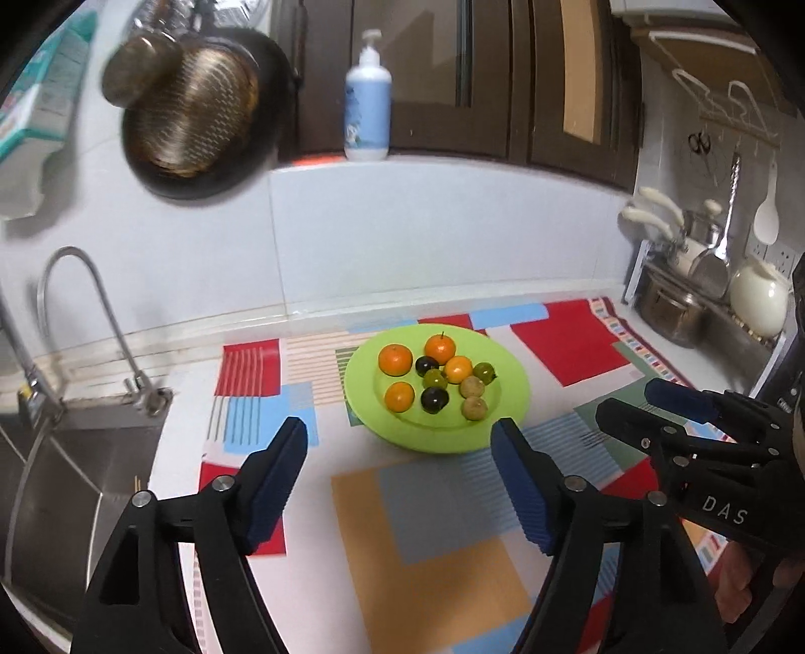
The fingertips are 16 centimetres off the counter.
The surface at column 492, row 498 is 0 centimetres above the counter.
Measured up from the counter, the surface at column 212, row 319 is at 5 centimetres.
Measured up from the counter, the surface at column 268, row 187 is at 22 centimetres.
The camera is 26 centimetres above the counter.
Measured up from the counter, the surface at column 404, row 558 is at 0 centimetres.
